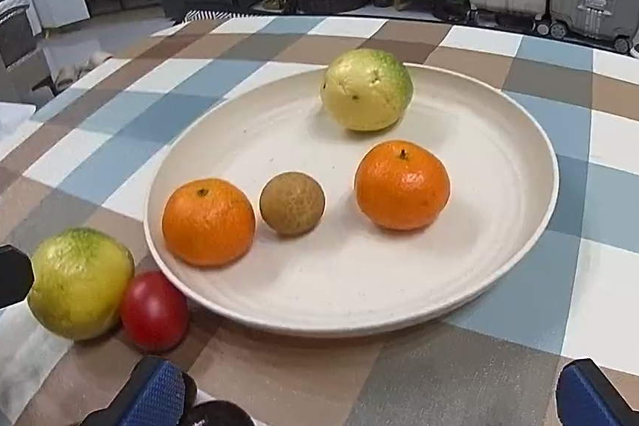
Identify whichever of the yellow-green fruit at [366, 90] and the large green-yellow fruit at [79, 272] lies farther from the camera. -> yellow-green fruit
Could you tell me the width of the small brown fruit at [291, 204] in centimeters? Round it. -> 3
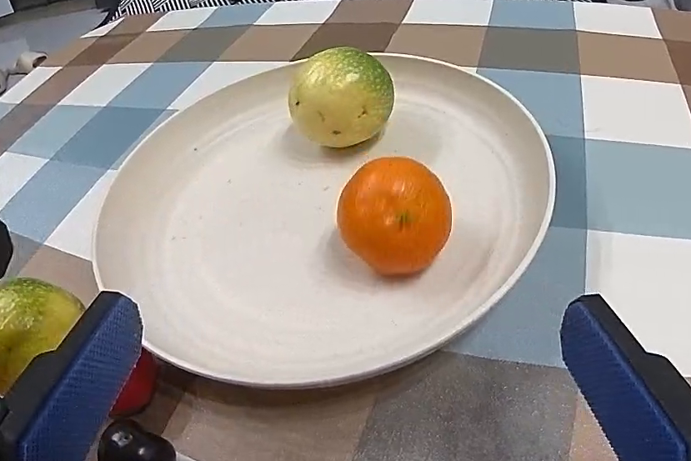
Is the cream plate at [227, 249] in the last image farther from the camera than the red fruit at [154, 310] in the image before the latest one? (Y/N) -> Y
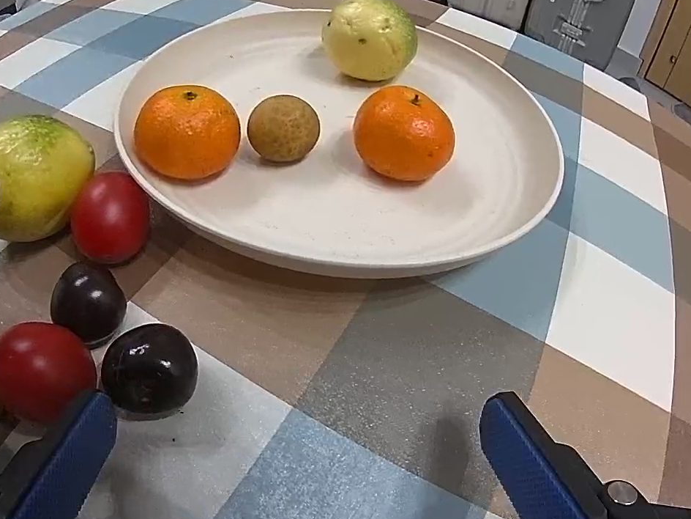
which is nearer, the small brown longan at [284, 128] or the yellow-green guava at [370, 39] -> small brown longan
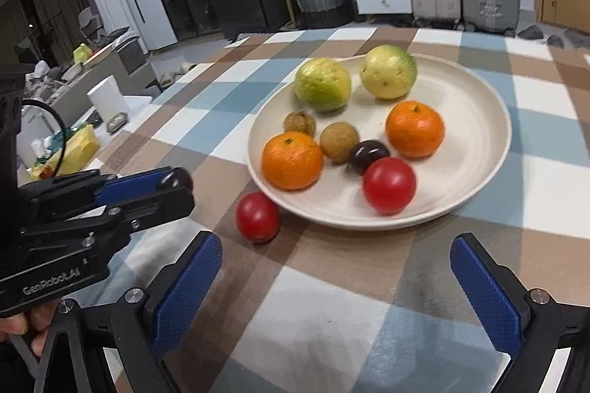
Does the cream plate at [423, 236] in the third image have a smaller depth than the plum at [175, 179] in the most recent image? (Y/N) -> N
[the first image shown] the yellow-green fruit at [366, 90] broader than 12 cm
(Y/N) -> N
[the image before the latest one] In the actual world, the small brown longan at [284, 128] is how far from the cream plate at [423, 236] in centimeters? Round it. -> 7
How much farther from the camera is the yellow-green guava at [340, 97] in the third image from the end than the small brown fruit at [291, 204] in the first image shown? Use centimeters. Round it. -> 5
